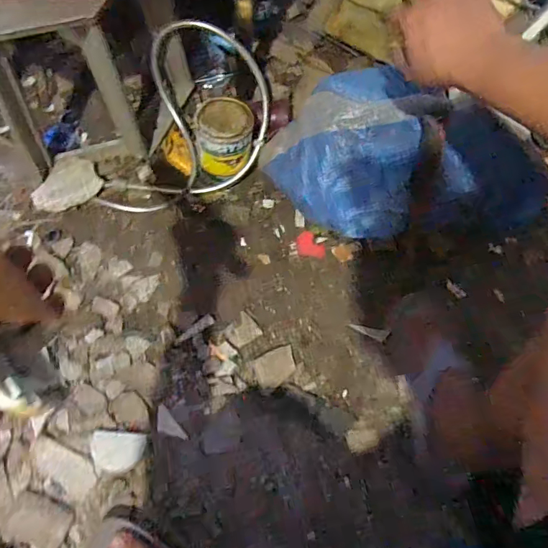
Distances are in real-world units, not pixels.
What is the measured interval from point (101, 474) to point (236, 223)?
0.46 m

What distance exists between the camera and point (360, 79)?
71.6 cm

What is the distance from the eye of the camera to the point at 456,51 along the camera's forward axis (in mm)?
380

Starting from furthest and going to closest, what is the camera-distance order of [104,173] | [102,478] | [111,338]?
[104,173]
[111,338]
[102,478]

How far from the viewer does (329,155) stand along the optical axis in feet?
2.28

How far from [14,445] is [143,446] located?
19.2cm

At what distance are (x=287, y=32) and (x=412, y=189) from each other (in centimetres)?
50.6

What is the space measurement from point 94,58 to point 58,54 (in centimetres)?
31.5

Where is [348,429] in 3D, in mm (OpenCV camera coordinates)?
(117, 245, 757)

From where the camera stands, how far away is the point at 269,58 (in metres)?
0.93

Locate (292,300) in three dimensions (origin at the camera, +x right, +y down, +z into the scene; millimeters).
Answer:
(32, 43, 807)

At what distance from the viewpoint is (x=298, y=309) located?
80.4cm

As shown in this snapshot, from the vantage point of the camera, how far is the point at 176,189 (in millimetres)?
836

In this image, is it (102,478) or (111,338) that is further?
(111,338)

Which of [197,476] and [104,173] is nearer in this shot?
[197,476]

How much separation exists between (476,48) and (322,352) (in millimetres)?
539

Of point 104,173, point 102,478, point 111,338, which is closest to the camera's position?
point 102,478

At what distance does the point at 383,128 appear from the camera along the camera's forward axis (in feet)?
2.21

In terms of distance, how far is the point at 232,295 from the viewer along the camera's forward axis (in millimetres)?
786

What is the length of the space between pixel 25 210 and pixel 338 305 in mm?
602

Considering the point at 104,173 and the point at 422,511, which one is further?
the point at 104,173

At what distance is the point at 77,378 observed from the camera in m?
0.72

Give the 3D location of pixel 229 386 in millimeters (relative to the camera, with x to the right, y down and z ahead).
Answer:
(-75, 180, 748)
